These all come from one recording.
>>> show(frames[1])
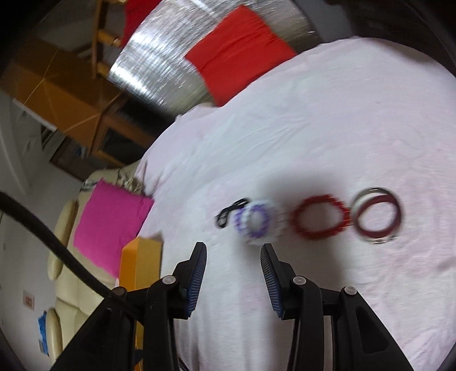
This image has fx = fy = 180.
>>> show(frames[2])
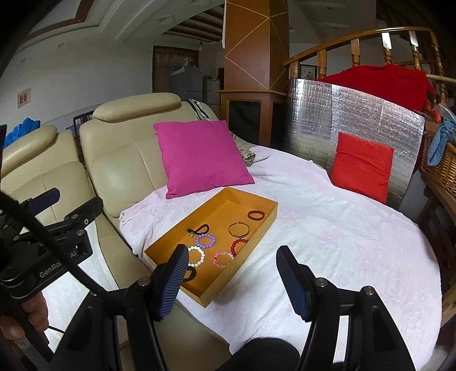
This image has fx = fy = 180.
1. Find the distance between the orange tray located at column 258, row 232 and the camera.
445 mm
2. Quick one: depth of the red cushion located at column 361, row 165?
814 mm
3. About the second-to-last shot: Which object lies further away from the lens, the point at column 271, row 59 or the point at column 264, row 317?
The point at column 271, row 59
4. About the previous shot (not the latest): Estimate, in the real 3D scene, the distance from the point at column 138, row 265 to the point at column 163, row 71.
926 mm
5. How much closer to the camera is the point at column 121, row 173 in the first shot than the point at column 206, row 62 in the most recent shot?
3201 mm
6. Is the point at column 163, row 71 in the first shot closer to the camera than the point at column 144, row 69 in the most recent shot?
Yes
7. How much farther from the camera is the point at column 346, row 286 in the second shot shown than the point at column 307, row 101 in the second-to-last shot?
68 mm
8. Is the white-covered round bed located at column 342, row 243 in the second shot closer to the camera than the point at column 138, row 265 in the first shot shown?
No
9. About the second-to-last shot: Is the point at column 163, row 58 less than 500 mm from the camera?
No
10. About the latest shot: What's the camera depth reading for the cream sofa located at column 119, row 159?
631 mm
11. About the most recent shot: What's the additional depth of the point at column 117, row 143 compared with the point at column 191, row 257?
231 mm
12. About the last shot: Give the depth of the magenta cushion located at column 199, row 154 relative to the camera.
703 mm
